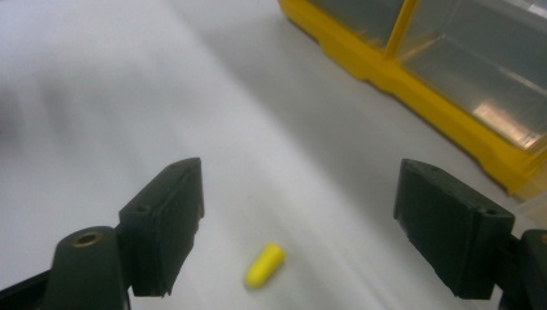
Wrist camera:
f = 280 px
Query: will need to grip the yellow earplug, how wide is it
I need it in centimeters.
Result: 1.1 centimeters
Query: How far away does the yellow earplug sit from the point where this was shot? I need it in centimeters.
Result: 14.7 centimeters
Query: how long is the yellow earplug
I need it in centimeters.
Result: 2.5 centimeters
